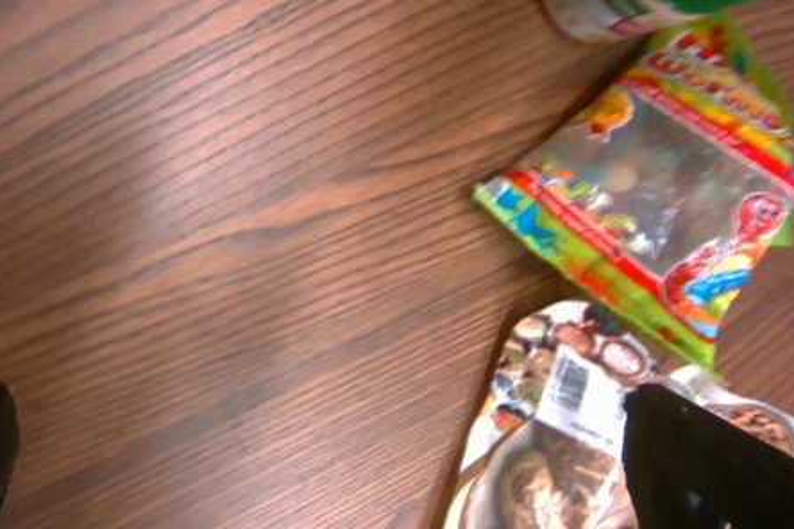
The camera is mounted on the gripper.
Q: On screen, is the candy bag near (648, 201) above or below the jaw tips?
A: In the image, the candy bag near (648, 201) is above the jaw tips.
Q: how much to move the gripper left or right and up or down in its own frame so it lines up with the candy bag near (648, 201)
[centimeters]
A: To line the gripper up with the candy bag near (648, 201) in its own frame, it should move 15.2 cm to the right and 4.0 cm down.
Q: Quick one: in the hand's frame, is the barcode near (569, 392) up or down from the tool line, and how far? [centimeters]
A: The TCP, moving up or down in the gripper's own frame to center on the barcode near (569, 392), needs to go 12.9 cm down.
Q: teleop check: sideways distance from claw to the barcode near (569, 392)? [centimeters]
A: The left/right displacement of the barcode near (569, 392) relative to the tool tip is 12.3 cm to the right.
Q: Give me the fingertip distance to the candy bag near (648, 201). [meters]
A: The candy bag near (648, 201) sits 0.229 m from the gripper's fingertips.
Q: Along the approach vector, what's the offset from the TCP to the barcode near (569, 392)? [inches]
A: In the pointing direction, the distance still to close between the jaws and the barcode near (569, 392) is 5.5 in.
